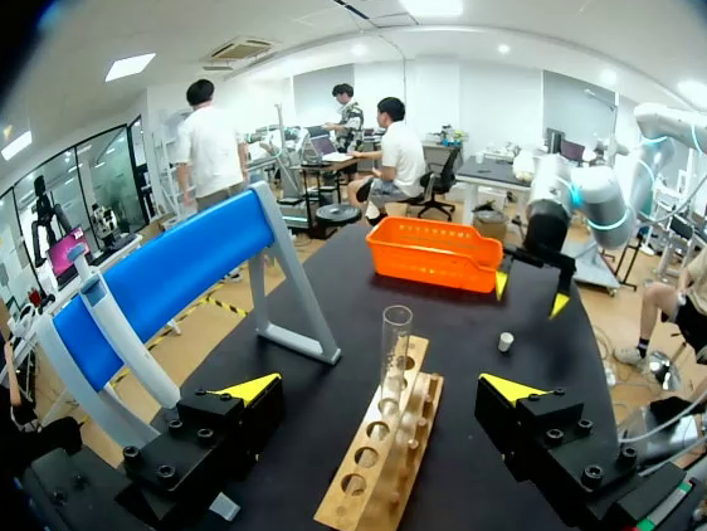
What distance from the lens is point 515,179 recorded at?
1.543 m

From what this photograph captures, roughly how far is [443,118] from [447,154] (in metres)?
1.596

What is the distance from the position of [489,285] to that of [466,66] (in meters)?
5.139

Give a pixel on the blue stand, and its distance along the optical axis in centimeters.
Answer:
(169, 273), 19.9 centimeters

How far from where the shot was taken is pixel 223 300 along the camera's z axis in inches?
75.10

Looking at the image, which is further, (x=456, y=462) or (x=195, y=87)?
(x=195, y=87)

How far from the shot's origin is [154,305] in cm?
18.3

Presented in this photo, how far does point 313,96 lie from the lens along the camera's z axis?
17.038 feet

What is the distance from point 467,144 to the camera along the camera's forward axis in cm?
433.4

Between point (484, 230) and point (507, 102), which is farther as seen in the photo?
point (507, 102)

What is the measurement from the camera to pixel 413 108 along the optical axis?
4442mm

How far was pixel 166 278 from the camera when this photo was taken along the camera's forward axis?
196 millimetres

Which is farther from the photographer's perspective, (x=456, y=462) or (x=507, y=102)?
(x=507, y=102)

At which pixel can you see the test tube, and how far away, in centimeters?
[395, 340], 18.0 centimeters

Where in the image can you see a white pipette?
[115,327]

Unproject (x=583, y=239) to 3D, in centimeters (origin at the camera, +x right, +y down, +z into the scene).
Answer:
(282.6, -37.5, 240.4)

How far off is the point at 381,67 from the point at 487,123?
93.97 inches

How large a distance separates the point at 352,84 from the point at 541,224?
581.4 centimetres

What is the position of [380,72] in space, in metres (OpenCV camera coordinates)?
(0.445, -3.945, 4.379)

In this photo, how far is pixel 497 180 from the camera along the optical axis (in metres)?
1.489
